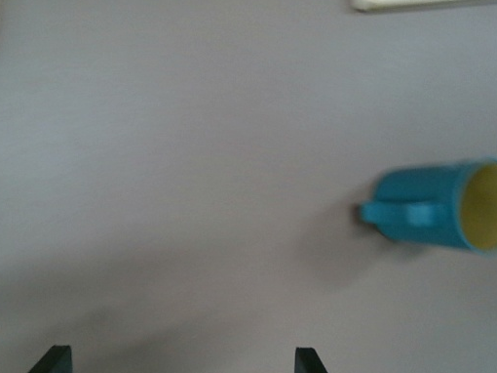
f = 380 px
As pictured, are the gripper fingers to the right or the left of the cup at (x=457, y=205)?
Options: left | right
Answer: left
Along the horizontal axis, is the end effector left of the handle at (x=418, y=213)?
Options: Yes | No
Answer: Yes
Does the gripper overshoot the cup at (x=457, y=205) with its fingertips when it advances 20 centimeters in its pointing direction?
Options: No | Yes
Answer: Yes
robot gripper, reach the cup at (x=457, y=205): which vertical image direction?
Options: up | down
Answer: up
